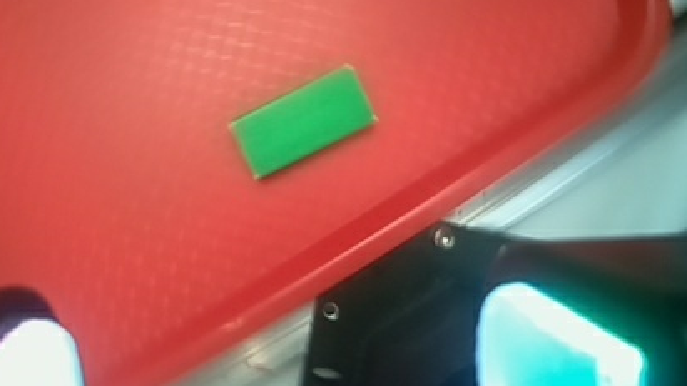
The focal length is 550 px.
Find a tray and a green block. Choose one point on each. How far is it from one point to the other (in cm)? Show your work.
Tray: at (20, 55), depth ≈ 27.0 cm
Green block: at (330, 109), depth ≈ 25.2 cm
Offset in the image plane ≈ 15.4 cm
Depth offset = 27.0 - 25.2 = 1.8 cm
Straight-line distance = √(offset in the image plane² + depth offset²) = √(15.4² + 1.8²) = 15.5 cm
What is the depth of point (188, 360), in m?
0.248
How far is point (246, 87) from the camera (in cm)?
26.6
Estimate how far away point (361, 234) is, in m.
0.249
